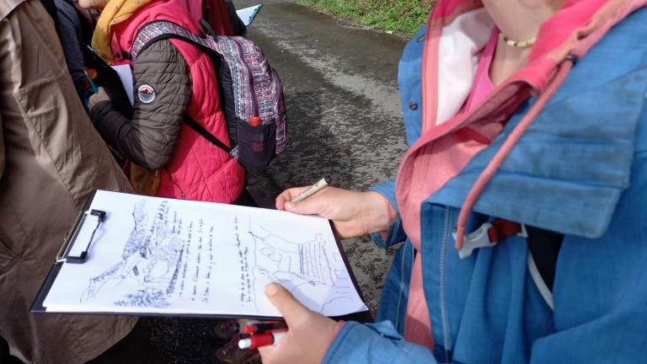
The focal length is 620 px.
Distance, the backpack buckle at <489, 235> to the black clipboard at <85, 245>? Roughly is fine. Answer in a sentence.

In the real scene, the backpack buckle at <489, 235> and the black clipboard at <85, 245> are separated by 41 cm, point to point.

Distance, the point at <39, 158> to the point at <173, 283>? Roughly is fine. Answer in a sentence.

In the real scene, the point at <39, 158> and the point at <173, 283> are separated by 32 cm, point to point.

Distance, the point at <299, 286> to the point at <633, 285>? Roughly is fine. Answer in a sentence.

In the real scene, the point at <299, 286> and the point at <633, 285> are separated by 33 cm, point to point.

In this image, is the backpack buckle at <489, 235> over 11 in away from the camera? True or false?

true

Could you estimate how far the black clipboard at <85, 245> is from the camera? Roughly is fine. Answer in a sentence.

Measured from the camera, the black clipboard at <85, 245> is 65 cm away.

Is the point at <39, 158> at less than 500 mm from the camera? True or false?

false

